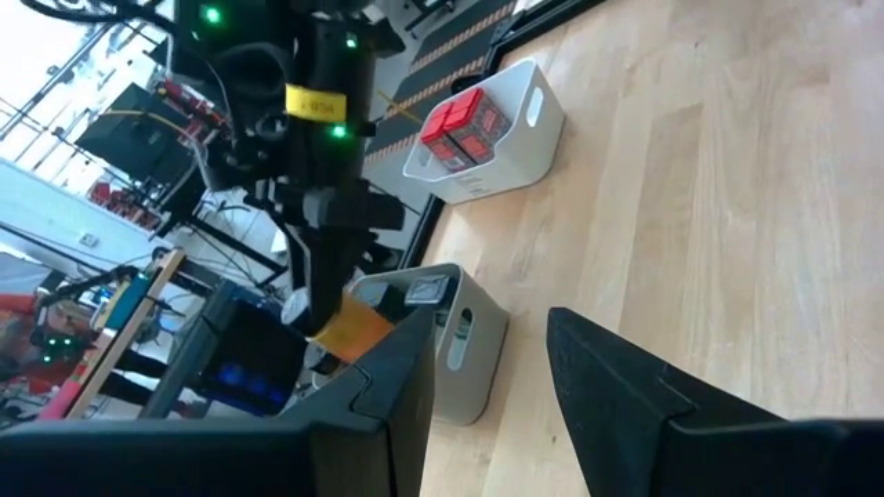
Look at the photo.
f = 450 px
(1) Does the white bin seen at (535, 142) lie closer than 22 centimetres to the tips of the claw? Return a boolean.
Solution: false
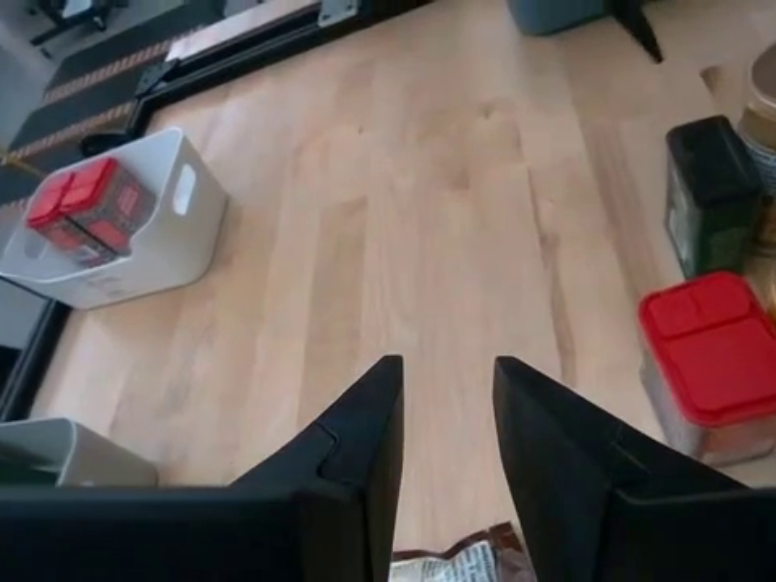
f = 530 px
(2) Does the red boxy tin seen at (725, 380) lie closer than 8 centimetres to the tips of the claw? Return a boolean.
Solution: false
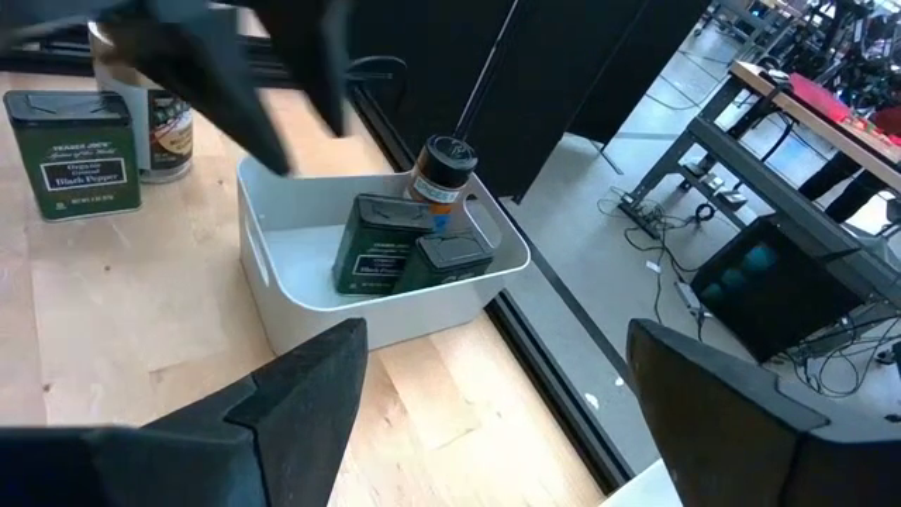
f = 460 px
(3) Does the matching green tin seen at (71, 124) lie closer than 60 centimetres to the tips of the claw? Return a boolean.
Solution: true
